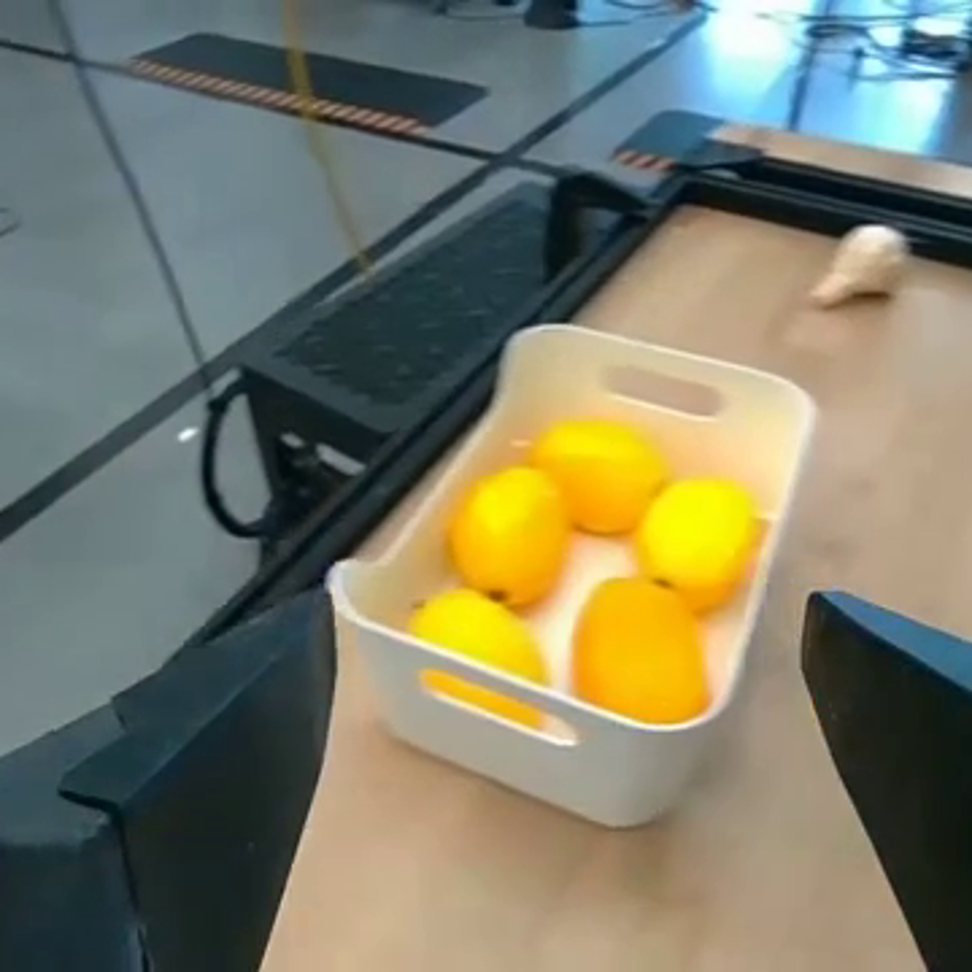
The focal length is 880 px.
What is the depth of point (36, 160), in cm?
278.2
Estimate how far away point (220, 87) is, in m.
3.230
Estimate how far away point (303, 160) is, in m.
2.762
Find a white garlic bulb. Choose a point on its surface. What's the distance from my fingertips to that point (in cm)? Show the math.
Where the fingertips would meet: pixel (574, 647), depth ≈ 11.0 cm
White garlic bulb: pixel (868, 268), depth ≈ 56.6 cm
Forward = object depth − fingertip depth = 56.6 − 11.0 = 45.6 cm
Right of the fingertips ≈ 23.4 cm
Down from the fingertips ≈ -16.6 cm
Straight-line distance = √(forward² + right² + down²) = √(45.6² + 23.4² + (-16.6)²) = 53.9 cm
